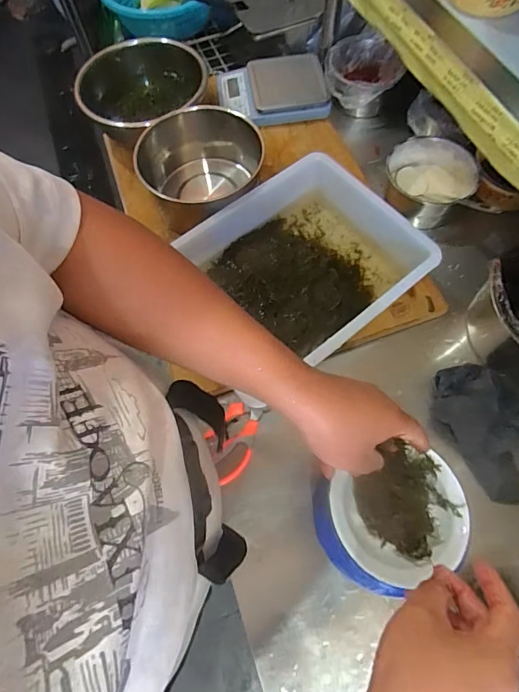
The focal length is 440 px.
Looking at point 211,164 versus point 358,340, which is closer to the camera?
point 358,340

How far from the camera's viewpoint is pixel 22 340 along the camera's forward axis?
0.772ft

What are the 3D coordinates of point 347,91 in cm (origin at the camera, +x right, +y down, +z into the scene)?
(18.2, -52.7, 82.4)

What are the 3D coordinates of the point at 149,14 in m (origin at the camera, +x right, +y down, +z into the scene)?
(-0.301, -0.907, 1.041)

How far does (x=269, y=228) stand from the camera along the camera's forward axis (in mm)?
736

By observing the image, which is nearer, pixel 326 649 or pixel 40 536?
pixel 40 536

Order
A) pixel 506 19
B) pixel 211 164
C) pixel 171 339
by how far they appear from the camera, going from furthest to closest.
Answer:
1. pixel 211 164
2. pixel 506 19
3. pixel 171 339

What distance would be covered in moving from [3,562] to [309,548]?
1.552 feet

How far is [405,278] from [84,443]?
48.8 centimetres

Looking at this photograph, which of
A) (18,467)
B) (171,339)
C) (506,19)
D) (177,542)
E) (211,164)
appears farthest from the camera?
(211,164)

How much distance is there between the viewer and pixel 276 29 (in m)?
0.954

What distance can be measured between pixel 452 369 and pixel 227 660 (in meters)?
0.993

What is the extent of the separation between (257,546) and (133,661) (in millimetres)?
366

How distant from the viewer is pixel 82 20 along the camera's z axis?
1.973 m

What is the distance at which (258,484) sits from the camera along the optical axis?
0.657 metres

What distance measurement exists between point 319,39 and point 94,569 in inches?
42.21

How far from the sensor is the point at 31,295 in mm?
252

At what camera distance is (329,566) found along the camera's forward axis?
62.1 centimetres

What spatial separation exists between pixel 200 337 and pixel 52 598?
0.617ft

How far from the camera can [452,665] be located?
13.43 inches

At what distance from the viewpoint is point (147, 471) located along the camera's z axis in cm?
29.5

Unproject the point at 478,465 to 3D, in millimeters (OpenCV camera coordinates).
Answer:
(296, 152, 644)

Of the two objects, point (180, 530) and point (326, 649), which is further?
point (326, 649)
